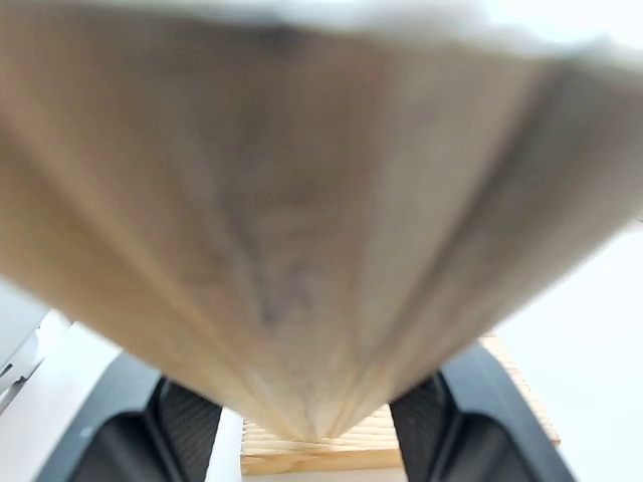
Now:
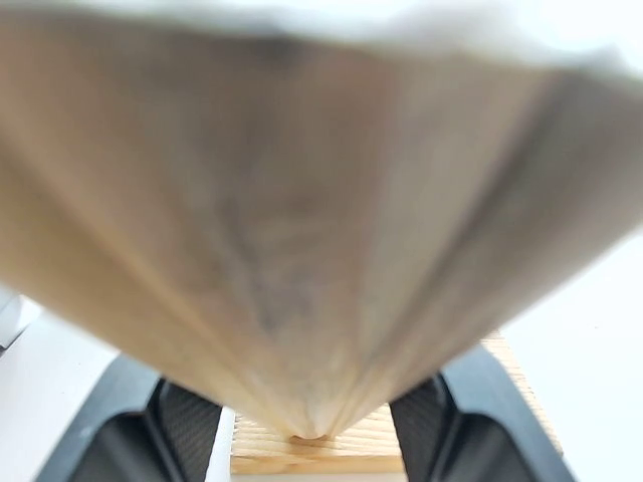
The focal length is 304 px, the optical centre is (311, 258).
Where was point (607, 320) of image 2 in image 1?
[581, 303]
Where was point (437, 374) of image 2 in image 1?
on the gripper
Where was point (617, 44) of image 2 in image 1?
moved
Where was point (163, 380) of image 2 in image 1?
on the gripper
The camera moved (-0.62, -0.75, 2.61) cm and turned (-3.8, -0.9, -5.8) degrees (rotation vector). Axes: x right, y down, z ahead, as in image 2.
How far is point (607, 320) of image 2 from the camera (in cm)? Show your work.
Same point in image 1: (581, 303)
Lens distortion: small
Without the rotation = (581, 303) rotated by (3.8, 0.9, 5.8) degrees = (582, 310)
Disparity in x = 582 - 607 = -25 px
Pixels from centre = 582 - 311 = 271 px
Depth = (focal length * move right - pixels from centre * move ahead) / disparity = (304 * (-0.62) - 271 * 2.61) / (-25) = (-188.48 - 707.31) / (-25) = -895.79 / (-25) = 35.8 cm
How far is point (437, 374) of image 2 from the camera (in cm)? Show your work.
Same point in image 1: it moves with the camera, so can't triangulate
Depth: about 6.2 cm
